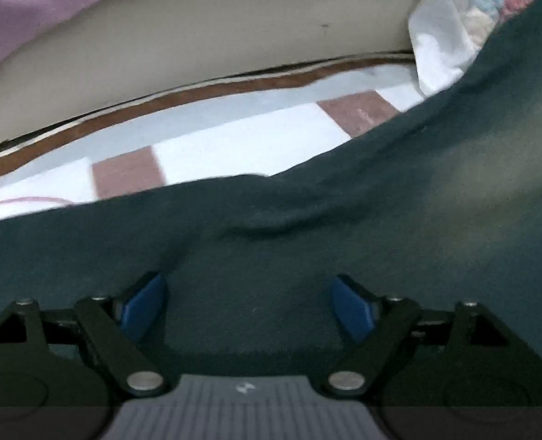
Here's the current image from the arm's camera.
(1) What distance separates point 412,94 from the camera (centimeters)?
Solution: 32.7 centimeters, roughly.
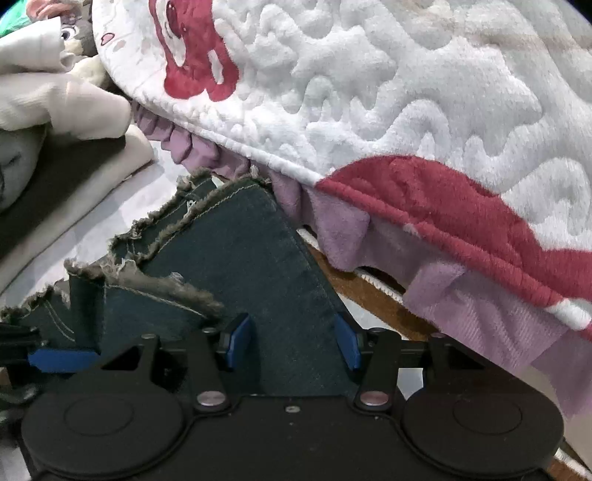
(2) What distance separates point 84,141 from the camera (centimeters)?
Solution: 20.6 centimeters, roughly.
